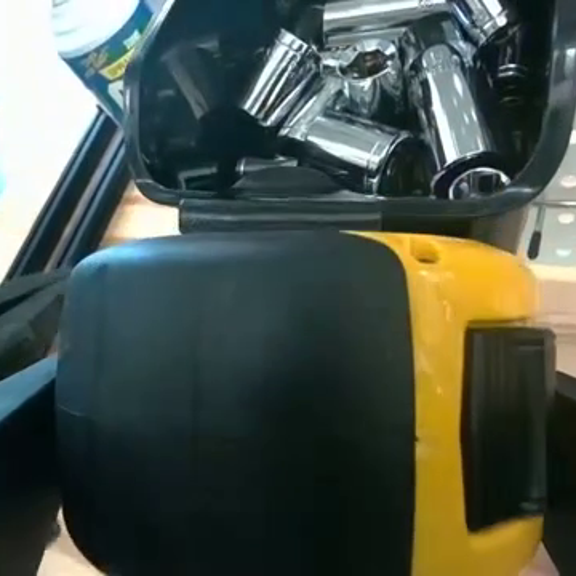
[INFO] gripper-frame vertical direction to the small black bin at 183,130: up
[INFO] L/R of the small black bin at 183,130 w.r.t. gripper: left
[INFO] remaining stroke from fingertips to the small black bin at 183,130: 54 mm
